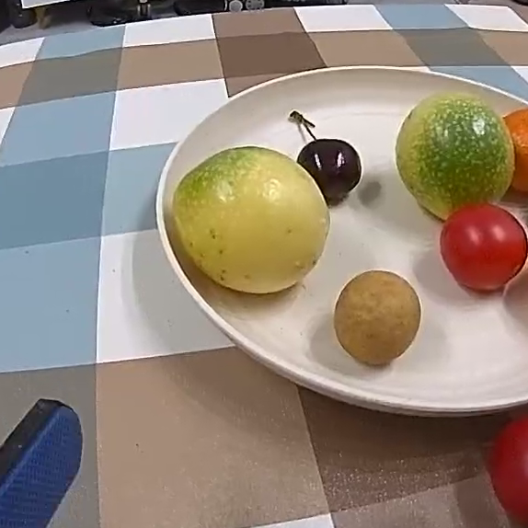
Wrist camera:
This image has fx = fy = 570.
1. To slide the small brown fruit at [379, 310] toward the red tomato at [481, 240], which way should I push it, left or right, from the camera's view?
right
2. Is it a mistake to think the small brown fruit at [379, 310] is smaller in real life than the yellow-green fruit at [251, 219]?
no
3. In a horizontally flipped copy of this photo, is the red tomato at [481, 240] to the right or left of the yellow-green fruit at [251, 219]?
left
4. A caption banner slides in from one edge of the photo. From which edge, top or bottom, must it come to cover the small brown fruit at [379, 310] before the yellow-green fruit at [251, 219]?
bottom
